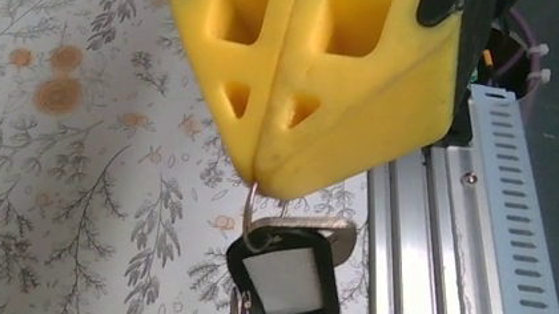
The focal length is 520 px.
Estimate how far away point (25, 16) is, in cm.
47.2
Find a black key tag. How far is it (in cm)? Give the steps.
Position in the image: (284, 264)
Endpoints: (237, 287), (333, 272)
Size in pixels = √((333 - 237)² + (287 - 272)²) = 97 px
Physical size ≈ 2.0 cm
Distance from the camera = focal length · physical size / size in pixels = 520 · 2.0 / 97 = 10.7 cm
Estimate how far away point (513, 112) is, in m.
0.440
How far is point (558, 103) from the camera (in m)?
0.446
